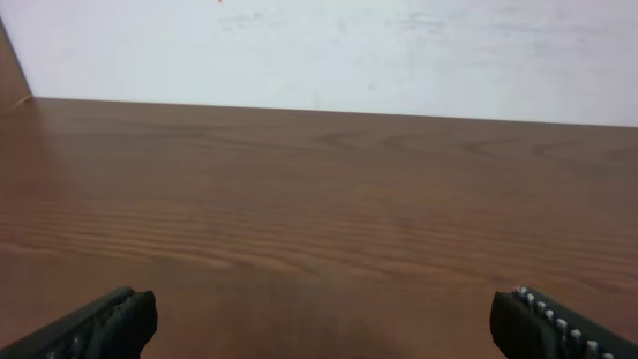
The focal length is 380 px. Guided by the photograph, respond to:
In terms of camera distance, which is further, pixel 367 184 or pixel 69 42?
pixel 69 42

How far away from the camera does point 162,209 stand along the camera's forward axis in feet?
1.298

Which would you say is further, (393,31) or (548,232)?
(393,31)

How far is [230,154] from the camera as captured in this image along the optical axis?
1.630 feet

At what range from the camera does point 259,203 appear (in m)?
0.408

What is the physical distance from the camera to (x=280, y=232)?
36.8cm

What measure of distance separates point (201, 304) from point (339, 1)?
437mm

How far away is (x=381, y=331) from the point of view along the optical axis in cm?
27.8

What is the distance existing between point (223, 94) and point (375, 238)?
0.386 m

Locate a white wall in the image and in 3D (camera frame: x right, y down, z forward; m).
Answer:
[335, 27], at (0.024, -0.223, 0.546)

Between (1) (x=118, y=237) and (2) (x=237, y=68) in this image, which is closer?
(1) (x=118, y=237)

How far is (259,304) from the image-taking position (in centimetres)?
29.7

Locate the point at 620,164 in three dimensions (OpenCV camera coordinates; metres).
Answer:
(0.404, -0.020, 0.490)

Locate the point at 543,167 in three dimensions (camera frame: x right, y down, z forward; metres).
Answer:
(0.292, -0.015, 0.478)

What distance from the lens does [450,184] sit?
17.46 inches

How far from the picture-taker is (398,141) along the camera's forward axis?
0.533 m

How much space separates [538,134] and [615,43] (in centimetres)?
16.2

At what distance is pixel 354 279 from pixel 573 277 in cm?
19.4
